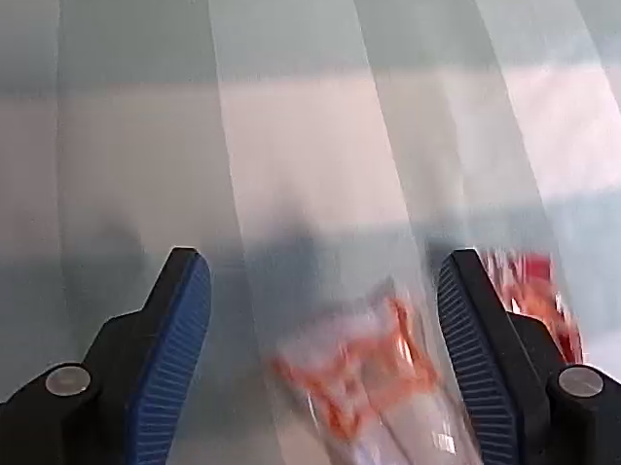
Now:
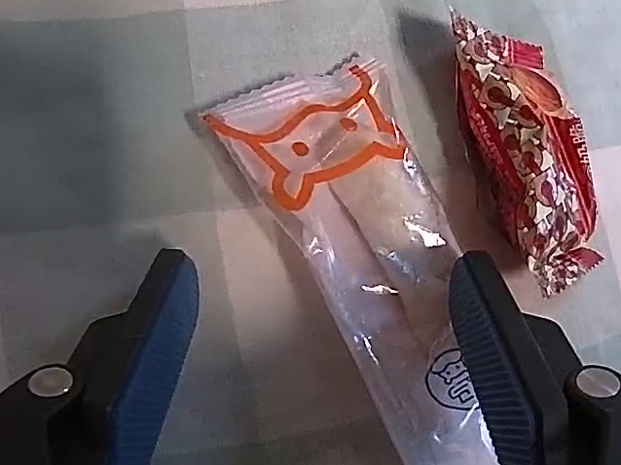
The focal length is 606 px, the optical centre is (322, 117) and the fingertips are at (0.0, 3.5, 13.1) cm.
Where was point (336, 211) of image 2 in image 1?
[378, 437]
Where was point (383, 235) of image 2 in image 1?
[415, 453]
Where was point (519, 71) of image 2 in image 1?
[529, 284]
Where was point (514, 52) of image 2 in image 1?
[525, 265]
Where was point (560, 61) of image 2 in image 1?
[564, 267]
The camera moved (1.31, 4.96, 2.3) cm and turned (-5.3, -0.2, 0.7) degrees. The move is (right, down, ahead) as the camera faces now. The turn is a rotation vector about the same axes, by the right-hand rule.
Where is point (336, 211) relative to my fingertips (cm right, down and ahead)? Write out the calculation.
Match in image 1: (378, 437)
Lens distortion: too large to triangulate
Estimated depth ≈ 12.7 cm
Right of the camera = (x − centre x) × depth ÷ focal length = (336 − 322) × 12.7 ÷ 606 = 0.3 cm
Down from the camera = (y − centre y) × depth ÷ focal length = (211 − 117) × 12.7 ÷ 606 = 2.0 cm
Offset = (right, down, depth) − fingertips = (0.3, 2.0, 12.7) − (0.0, 3.5, 13.1) = (0.3, -1.5, -0.4) cm
Between the fingers? maybe
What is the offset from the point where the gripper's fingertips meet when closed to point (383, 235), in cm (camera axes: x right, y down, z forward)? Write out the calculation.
Match in image 1: (415, 453)
Lens distortion: too large to triangulate
Estimated depth ≈ 12.7 cm
Right of the camera = (x − centre x) × depth ÷ focal length = (383 − 322) × 12.7 ÷ 606 = 1.3 cm
Down from the camera = (y − centre y) × depth ÷ focal length = (235 − 117) × 12.7 ÷ 606 = 2.5 cm
Offset = (right, down, depth) − fingertips = (1.3, 2.5, 12.7) − (0.0, 3.5, 13.1) = (1.3, -1.0, -0.4) cm
Between the fingers? maybe
